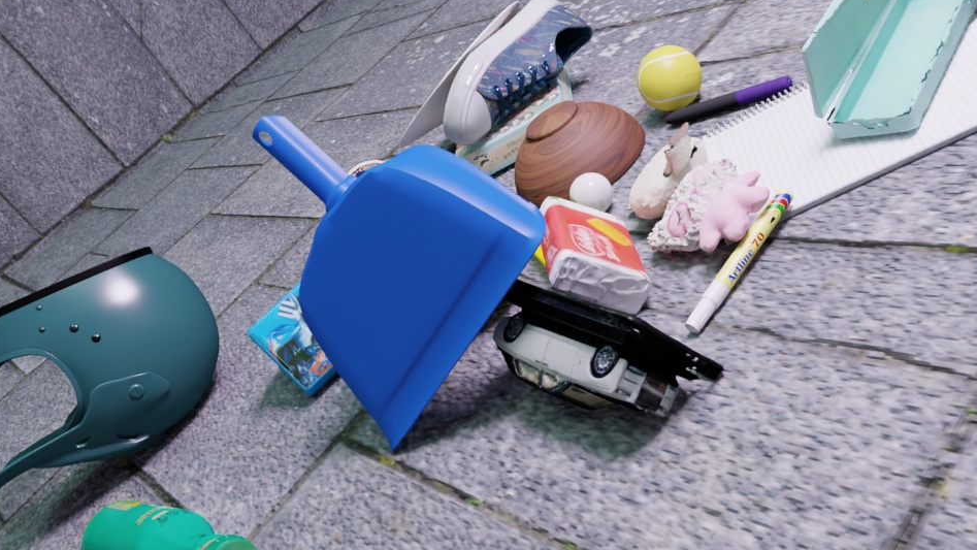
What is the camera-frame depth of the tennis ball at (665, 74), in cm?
95.1
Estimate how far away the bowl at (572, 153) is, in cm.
96.5
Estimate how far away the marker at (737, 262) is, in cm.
68.4
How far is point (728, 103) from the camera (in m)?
0.892
